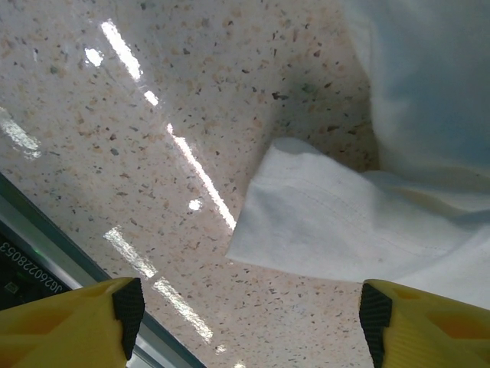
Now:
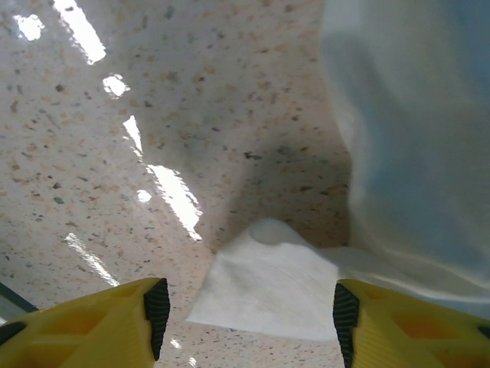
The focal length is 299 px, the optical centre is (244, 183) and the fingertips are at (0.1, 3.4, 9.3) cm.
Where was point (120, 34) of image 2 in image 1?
out of view
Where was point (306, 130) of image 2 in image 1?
[328, 66]
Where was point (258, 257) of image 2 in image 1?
[285, 178]
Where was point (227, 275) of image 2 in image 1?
[260, 205]
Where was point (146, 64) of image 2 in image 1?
[183, 13]
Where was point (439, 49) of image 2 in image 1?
out of view
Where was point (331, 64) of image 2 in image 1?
out of view
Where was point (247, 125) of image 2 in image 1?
[273, 65]
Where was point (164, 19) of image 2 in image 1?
out of view
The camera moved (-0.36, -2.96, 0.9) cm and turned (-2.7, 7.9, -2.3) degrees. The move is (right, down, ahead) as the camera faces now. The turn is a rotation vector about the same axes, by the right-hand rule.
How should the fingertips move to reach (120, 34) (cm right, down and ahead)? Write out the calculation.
Match in image 1: out of view, so can't triangulate
Estimated depth ~ 8.2 cm
Right of the camera = (x - centre x) * depth / focal length = (120 - 244) * 8.2 / 299 = -3.4 cm
Down from the camera = (y - centre y) * depth / focal length = (34 - 183) * 8.2 / 299 = -4.1 cm
From the fingertips = (right, down, depth) - fingertips = (-3.4, -4.1, 8.2) - (0.1, 3.4, 9.3) = (-3.5, -7.5, -1.1) cm
Between the fingers? no
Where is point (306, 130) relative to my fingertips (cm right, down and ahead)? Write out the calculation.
Match in image 1: (328, 66)
Lens distortion: small
With the camera's turn undone = (328, 66) rotated by (2.7, -7.9, 2.3) degrees = (291, 56)
Shift in y = 56 - 130 = -74 px
Pixels from centre = 56 - 183 = -127 px
Depth = (focal length * move down - pixels from centre * move ahead) / shift = (299 * (-2.96) - (-127) * 0.9) / (-74) = (-885.04 - (-114.3)) / (-74) = -770.74 / (-74) = 10.4 cm
Right of the camera = (x - centre x) * depth / focal length = (306 - 244) * 10.4 / 299 = 2.2 cm
Down from the camera = (y - centre y) * depth / focal length = (130 - 183) * 10.4 / 299 = -1.8 cm
From the fingertips = (right, down, depth) - fingertips = (2.2, -1.8, 10.4) - (0.1, 3.4, 9.3) = (2.1, -5.2, 1.1) cm
Between the fingers? no
